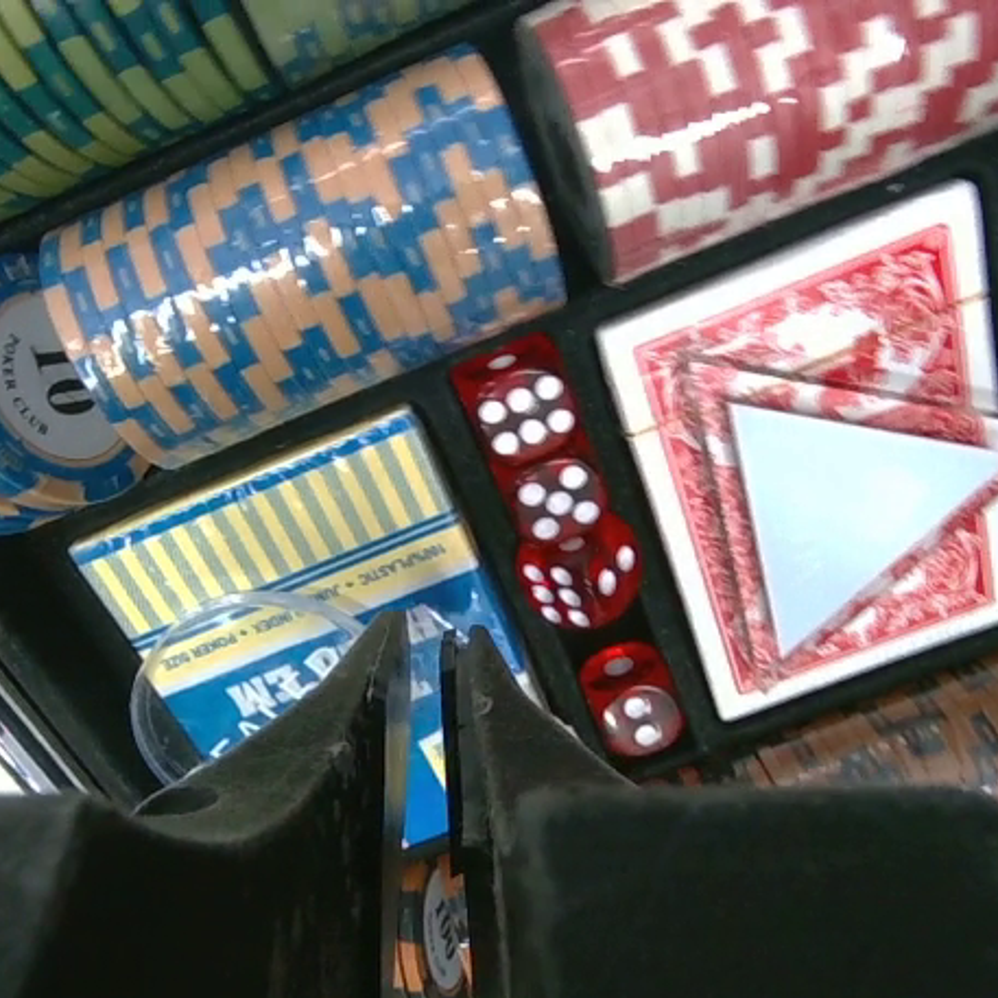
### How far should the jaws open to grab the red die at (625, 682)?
1.7cm

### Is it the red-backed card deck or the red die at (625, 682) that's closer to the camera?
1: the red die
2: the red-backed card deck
2

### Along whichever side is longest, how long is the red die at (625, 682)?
2.4cm

